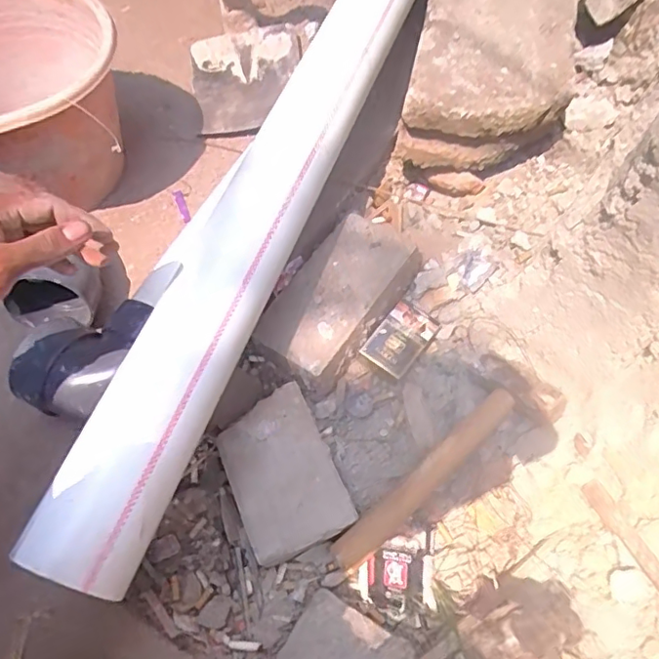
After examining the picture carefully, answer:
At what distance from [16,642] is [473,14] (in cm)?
85.3

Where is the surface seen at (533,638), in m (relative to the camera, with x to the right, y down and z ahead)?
(0.161, 0.243, 0.441)

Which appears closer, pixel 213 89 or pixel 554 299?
pixel 554 299

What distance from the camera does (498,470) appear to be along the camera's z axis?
0.59m

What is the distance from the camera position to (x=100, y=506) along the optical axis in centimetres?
40.9

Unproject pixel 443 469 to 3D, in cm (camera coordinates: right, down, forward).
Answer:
(11.5, 14.0, 56.2)

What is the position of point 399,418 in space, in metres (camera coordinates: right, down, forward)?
(0.078, 0.098, 0.618)

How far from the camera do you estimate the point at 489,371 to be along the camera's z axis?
60.5cm

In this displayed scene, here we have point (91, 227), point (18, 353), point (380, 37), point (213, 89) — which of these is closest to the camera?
point (91, 227)

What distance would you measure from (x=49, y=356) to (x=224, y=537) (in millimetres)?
248

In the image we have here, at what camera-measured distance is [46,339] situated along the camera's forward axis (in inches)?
20.89

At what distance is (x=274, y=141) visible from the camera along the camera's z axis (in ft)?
1.84

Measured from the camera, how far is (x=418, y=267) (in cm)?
70.2

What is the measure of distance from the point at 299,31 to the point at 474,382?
60.4cm

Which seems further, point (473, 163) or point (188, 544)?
point (473, 163)

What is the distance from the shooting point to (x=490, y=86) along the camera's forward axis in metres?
0.66

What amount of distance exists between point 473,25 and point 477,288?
0.34 metres

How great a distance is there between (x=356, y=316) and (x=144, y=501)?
298 mm

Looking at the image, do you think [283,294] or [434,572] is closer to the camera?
[434,572]

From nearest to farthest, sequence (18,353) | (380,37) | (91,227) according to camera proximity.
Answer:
(91,227) < (18,353) < (380,37)

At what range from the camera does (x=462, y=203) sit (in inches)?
29.37

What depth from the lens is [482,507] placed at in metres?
0.57

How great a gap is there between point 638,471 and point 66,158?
70.1 cm
